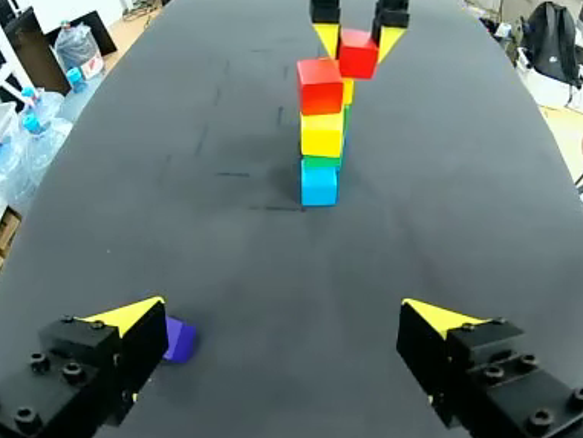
### How far back from the lens is the red cube at (x=358, y=54)?
8.6 inches.

### Pixel (x=155, y=336) and pixel (x=106, y=94): which of them is farther from the lens?
Pixel (x=106, y=94).

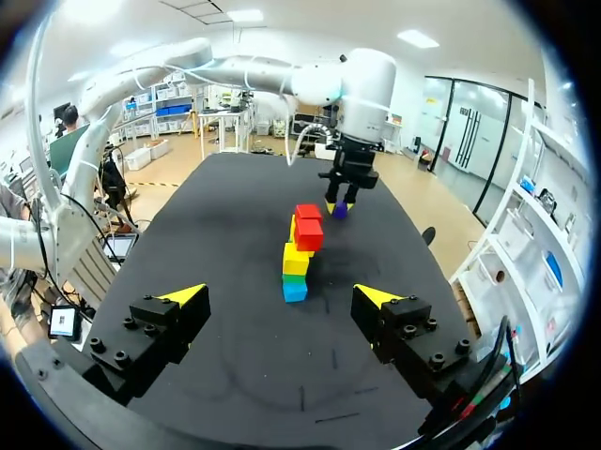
### How far back from the lens is the purple cube at (x=338, y=213)?
18.4 inches.

### Pixel (x=160, y=202) and pixel (x=224, y=297): which of them is farther from the lens?
Pixel (x=160, y=202).

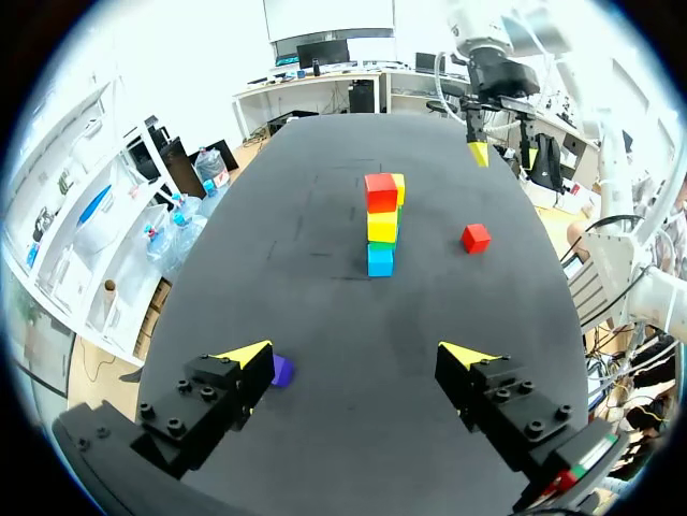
### How far back from the lens is the purple cube at (x=280, y=371)?
7.9 inches.

### Pixel (x=448, y=200) and pixel (x=350, y=331): which of them is farther from the lens?
Pixel (x=448, y=200).

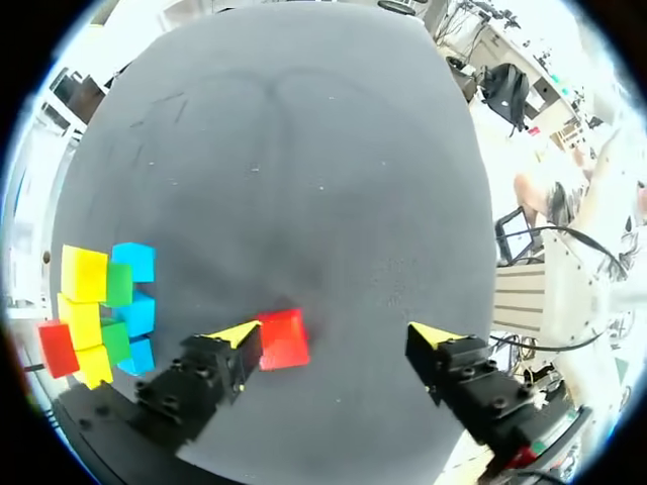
### How far back from the lens is pixel (x=410, y=379)?
5.7 inches.

### Pixel (x=433, y=197) and the loose red cube at (x=282, y=340): which of them is farther from the lens?
Pixel (x=433, y=197).

